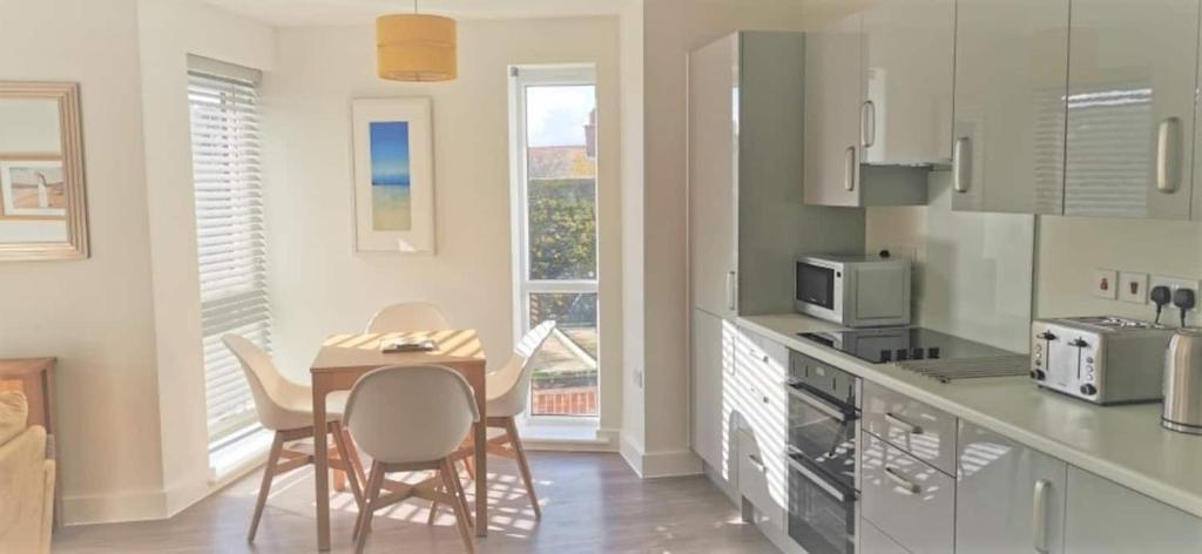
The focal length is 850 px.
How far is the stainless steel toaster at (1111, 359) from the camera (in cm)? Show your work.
Endpoints: (1030, 358), (1165, 361)
True span ≈ 34.4 cm
Span in pixels = sqrt((1165 - 1030)^2 + (361 - 358)^2) = 135 px
Depth = focal length * true span / span in pixels = 850 * 34.4 / 135 = 216.6 cm
